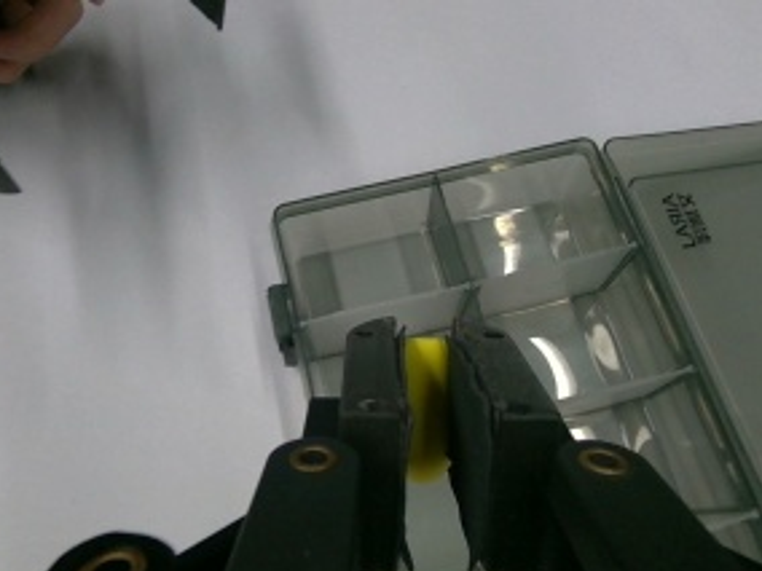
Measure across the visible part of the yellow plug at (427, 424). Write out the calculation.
Physical size ≈ 2.3 cm
Endpoints: (425, 336), (429, 480)
Size in pixels = sqrt((429 - 425)^2 + (480 - 336)^2) = 144 px
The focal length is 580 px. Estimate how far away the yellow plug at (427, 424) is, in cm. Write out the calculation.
Distance = focal length * physical size / size in pixels = 580 * 2.3 / 144 = 9.3 cm
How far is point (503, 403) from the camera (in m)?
0.074
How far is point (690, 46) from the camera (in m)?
0.292
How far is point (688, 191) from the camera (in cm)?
24.8
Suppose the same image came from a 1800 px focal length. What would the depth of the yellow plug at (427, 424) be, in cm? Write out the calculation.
Distance = focal length * physical size / size in pixels = 1800 * 2.3 / 144 = 28.8 cm
